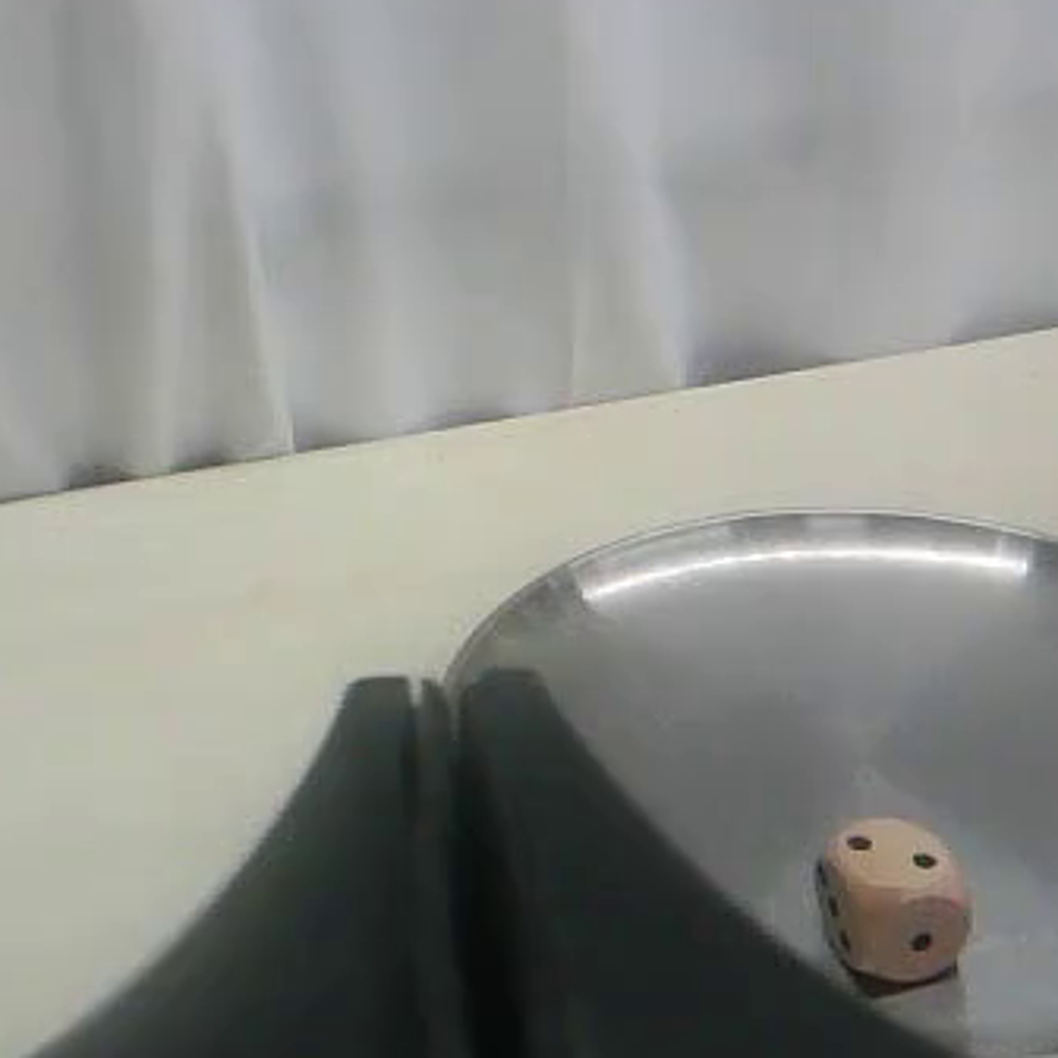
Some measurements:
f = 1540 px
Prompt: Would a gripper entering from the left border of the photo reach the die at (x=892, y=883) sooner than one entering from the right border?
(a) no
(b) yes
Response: (a) no

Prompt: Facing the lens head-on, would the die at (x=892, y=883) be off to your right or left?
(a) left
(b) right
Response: (a) left

